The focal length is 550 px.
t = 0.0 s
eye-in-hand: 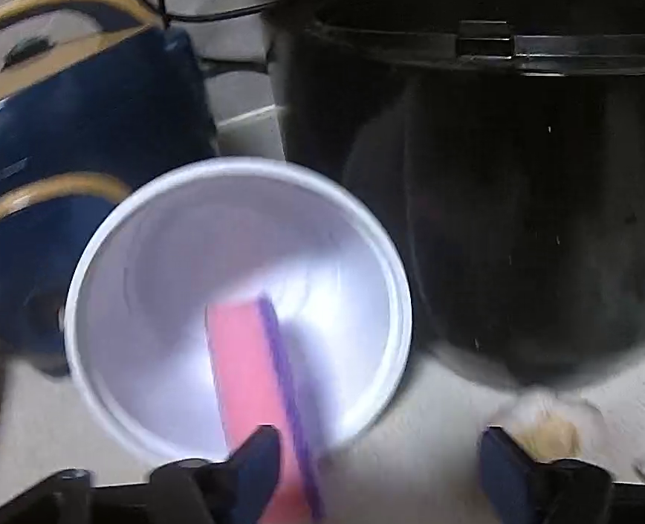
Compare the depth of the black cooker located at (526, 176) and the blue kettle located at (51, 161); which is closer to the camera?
The black cooker

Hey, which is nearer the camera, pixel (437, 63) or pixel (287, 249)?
Pixel (437, 63)

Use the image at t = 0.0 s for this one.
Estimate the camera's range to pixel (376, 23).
Approximately 33.0 centimeters

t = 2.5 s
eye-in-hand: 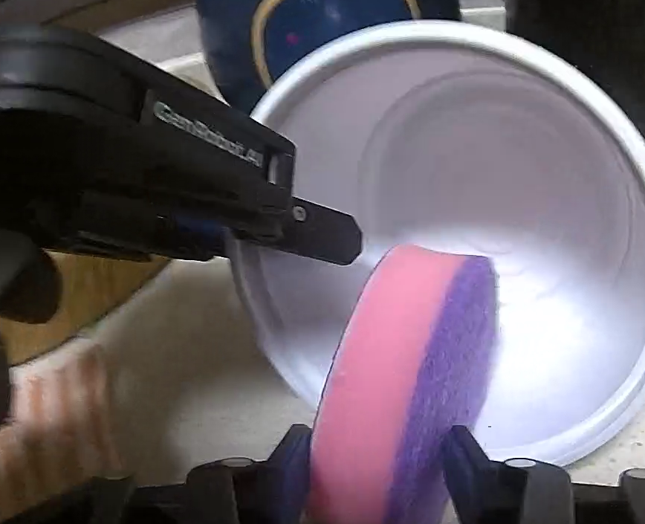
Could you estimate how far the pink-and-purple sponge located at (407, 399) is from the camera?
Approximately 11.0 centimeters

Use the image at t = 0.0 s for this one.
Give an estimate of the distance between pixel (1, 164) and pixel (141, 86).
Approximately 8.6 centimeters

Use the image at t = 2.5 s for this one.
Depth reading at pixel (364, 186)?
Approximately 20.4 centimeters

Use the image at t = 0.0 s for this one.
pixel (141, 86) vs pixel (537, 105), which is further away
Pixel (141, 86)

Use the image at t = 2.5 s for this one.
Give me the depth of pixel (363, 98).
Approximately 17.9 centimeters

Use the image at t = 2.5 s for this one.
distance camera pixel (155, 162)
Approximately 11.9 centimeters

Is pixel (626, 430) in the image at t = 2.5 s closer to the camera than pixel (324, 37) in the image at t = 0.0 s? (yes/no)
Yes

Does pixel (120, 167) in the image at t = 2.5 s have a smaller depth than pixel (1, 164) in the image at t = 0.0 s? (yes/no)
Yes

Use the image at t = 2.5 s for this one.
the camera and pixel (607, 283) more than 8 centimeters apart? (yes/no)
Yes

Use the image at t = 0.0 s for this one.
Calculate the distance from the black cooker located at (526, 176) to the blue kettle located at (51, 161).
Approximately 21.7 centimeters

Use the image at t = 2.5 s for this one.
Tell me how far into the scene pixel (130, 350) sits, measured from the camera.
Approximately 26.8 centimeters

